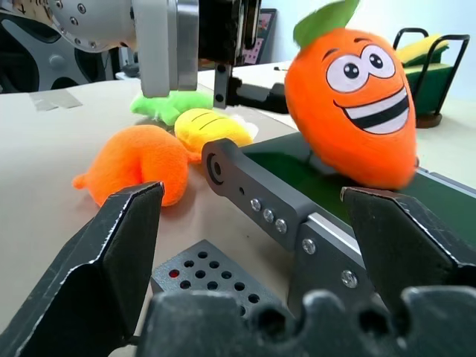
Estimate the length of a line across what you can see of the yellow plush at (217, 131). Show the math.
True size ≈ 8.6 cm
Endpoints: (175, 131), (251, 131)
Size in the image = 251 − 175 = 76 px
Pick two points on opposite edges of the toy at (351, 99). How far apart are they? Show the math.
True size ≈ 11.6 cm
Endpoints: (306, 17), (400, 187)
Size in the image = √((400 − 306)² + (187 − 17)²) = 194 px
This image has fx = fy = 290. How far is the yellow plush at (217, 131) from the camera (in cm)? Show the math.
Distance = focal length × true size ÷ size in the image = 290 × 8.6 ÷ 76 = 32.8 cm
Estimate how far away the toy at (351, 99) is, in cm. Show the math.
Distance = focal length × true size ÷ size in the image = 290 × 11.6 ÷ 194 = 17.3 cm
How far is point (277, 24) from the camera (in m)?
0.888
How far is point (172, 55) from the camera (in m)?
0.139
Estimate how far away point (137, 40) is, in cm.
13.6
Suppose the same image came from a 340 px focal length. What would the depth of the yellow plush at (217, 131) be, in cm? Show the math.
Distance = focal length × true size ÷ size in the image = 340 × 8.6 ÷ 76 = 38.5 cm
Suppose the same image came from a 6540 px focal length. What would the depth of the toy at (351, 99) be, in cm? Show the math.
Distance = focal length × true size ÷ size in the image = 6540 × 11.6 ÷ 194 = 391.1 cm
